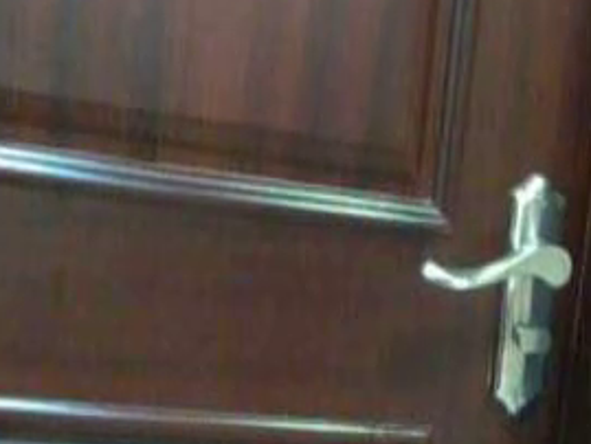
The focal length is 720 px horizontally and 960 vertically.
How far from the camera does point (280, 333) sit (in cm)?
58.9

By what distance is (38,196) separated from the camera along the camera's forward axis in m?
0.56

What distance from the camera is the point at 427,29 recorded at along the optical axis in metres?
0.57

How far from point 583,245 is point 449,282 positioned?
0.403 ft

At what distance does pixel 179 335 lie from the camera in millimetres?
582

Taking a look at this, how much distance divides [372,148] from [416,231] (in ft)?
0.21

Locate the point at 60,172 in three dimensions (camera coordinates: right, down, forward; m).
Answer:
(-0.172, -0.027, 0.558)

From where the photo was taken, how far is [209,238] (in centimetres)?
57.5

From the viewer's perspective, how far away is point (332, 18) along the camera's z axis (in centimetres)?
56.7

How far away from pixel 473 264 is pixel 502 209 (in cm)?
4.2

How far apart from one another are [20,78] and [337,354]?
28.7 centimetres

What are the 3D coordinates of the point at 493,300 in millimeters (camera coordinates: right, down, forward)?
(170, 49, 595)

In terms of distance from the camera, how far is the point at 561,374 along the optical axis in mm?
594

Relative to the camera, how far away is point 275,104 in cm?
57.0

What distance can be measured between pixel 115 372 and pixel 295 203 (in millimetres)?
175

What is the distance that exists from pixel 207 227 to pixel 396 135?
0.527ft

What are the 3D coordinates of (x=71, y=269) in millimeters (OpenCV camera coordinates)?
(-168, 28, 568)

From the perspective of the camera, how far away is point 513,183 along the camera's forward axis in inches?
23.11
